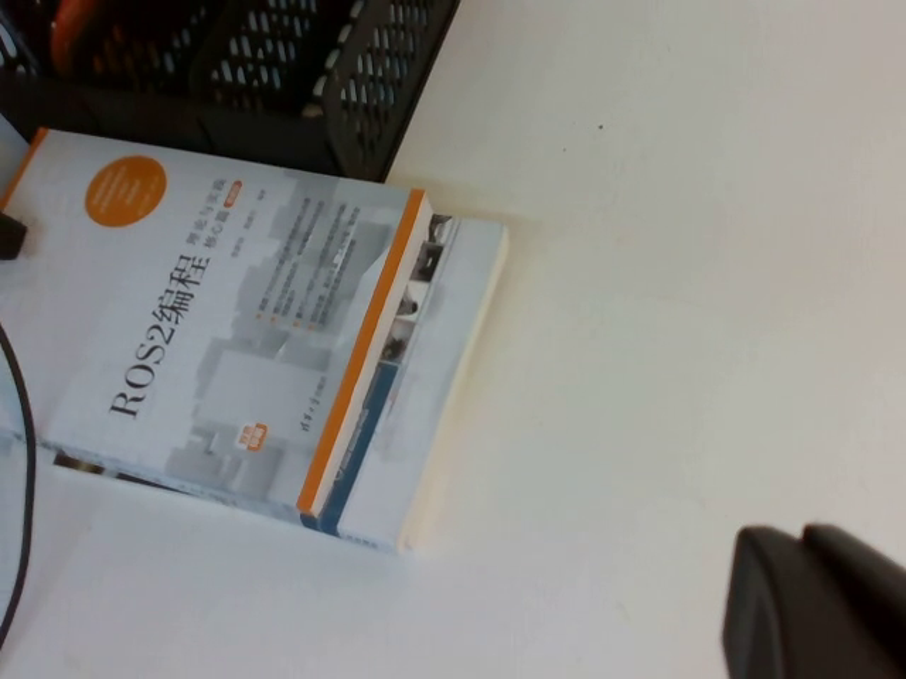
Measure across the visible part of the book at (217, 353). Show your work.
Physical size ≈ 19.1 cm
Edge pixels: (180, 489), (269, 167)
Size in pixels = sqrt((269 - 180)^2 + (489 - 167)^2) = 334 px
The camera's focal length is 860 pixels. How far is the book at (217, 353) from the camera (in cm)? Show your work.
Depth = focal length * physical size / size in pixels = 860 * 19.1 / 334 = 49.2 cm
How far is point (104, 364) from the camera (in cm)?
47.2
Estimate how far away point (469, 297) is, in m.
0.463
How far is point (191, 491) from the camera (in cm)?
45.1
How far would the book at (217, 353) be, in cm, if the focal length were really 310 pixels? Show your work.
Depth = focal length * physical size / size in pixels = 310 * 19.1 / 334 = 17.7 cm
